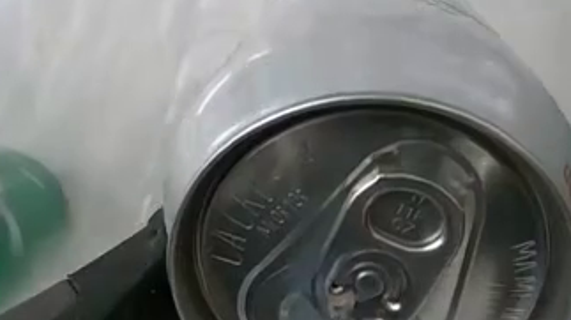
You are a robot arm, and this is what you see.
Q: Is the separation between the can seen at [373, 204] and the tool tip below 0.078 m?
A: yes
